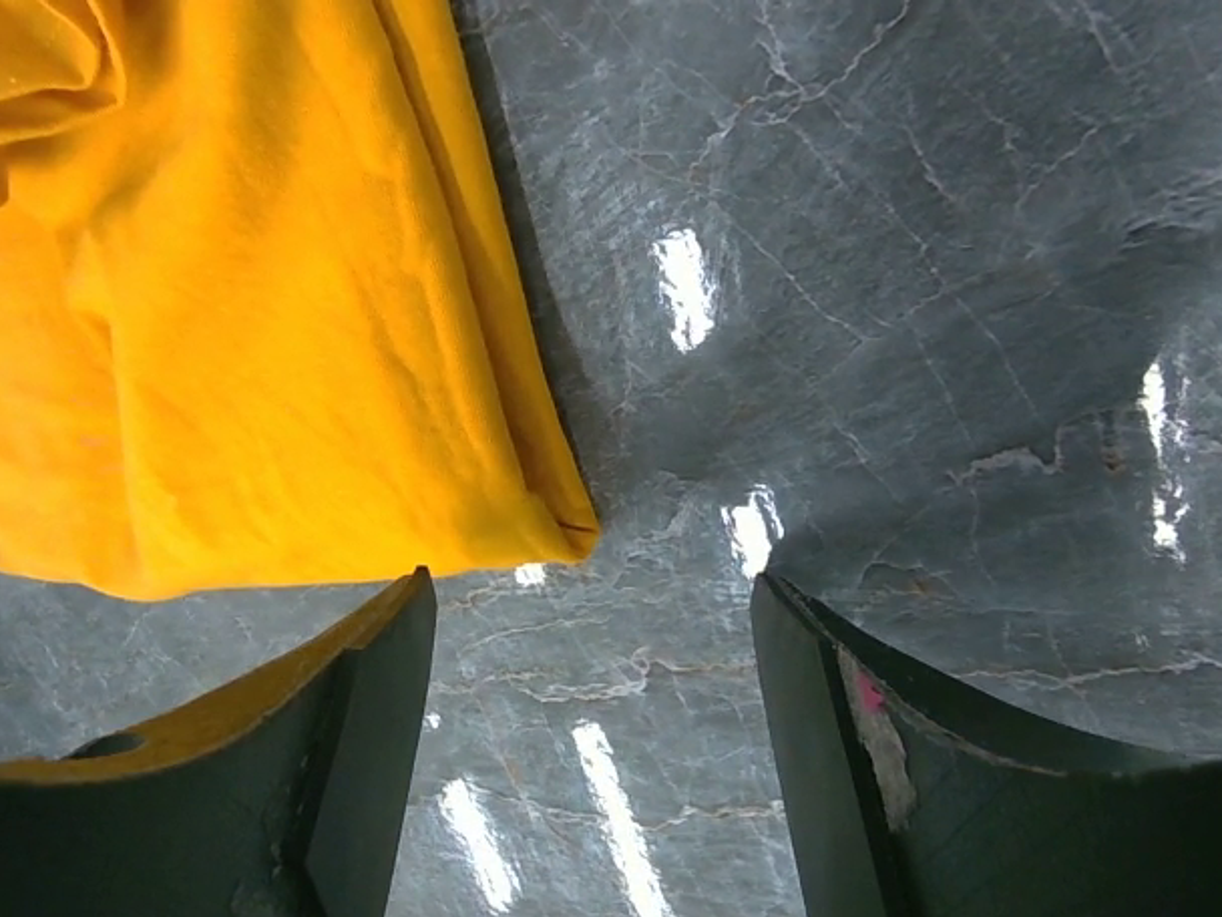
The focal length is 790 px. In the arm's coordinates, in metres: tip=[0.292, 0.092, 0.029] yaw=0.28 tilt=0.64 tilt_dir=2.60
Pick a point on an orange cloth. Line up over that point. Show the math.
Orange cloth: pixel (252, 362)
Where the gripper would land: (633, 552)
Offset right in the image: about -0.073 m
Offset up in the image: about 0.038 m
Image right, in the arm's axes = (cos(yaw), sin(yaw)) = (cos(0.28), sin(0.28)) = (0.961, 0.276)
Image up, in the arm's axes = (-sin(yaw), cos(yaw)) = (-0.276, 0.961)
Move = offset right * image right + offset up * image up = -0.073 * (0.961, 0.276) + 0.038 * (-0.276, 0.961) = (-0.081, 0.016) m
Target = tip + move = (0.292, 0.092) + (-0.081, 0.016) = (0.211, 0.108) m
Distance to move = sqrt((-0.081)^2 + 0.016^2) = 0.083 m
Already lined up (within 0.02 m)? 0.083 >= 0.02, so no
